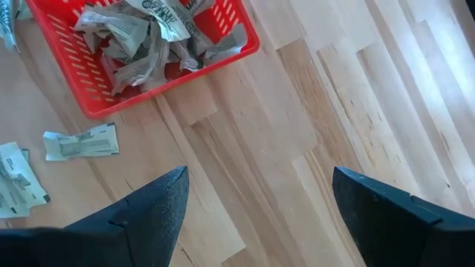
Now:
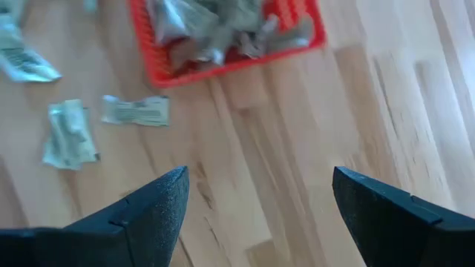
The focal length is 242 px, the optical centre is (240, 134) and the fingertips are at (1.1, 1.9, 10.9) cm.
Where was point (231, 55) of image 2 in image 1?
[172, 71]
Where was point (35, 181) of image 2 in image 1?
out of view
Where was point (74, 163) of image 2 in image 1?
[22, 210]
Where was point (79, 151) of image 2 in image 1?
[25, 196]
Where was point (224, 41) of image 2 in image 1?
[161, 58]
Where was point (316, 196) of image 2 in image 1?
[282, 196]
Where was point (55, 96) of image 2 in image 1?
out of view
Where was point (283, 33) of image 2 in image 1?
[220, 42]
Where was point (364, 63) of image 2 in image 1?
[307, 57]
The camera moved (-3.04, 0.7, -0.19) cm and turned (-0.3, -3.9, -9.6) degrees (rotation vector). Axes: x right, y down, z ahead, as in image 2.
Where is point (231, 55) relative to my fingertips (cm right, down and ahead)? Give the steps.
Same point in image 1: (172, 71)
Lens distortion: small
With the camera's turn undone = (172, 71) rotated by (0.3, 3.9, 9.6) degrees = (201, 62)
Disparity in x = 201 − 231 = -30 px
Pixels from centre = 201 − 240 = -39 px
Depth = (focal length × move right − pixels from centre × move ahead) / disparity = (242 × (-3.04) − (-39) × (-0.19)) / (-30) = (-735.68 − 7.41) / (-30) = -743.09 / (-30) = 24.8 cm
Right of the camera = (x − centre x) × depth / focal length = (231 − 240) × 24.8 / 242 = -0.9 cm
Down from the camera = (y − centre y) × depth / focal length = (55 − 134) × 24.8 / 242 = -8.1 cm
From the fingertips = (right, down, depth) − fingertips = (-0.9, -8.1, 24.8) − (1.1, 1.9, 10.9) = (-2.0, -10.0, 13.9) cm
If I closed now, would that point be between the fingertips? no
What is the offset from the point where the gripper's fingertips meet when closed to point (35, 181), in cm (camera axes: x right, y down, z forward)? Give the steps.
Same point in image 1: out of view, so can't triangulate
Depth by eye ≈ 22.9 cm
Right of the camera ≈ -19.8 cm
Down from the camera ≈ 4.5 cm
From the fingertips = (right, down, depth) − fingertips = (-19.8, 4.5, 22.9) − (1.1, 1.9, 10.9) = (-20.9, 2.6, 12.0) cm
If I closed now, would that point be between the fingertips? no
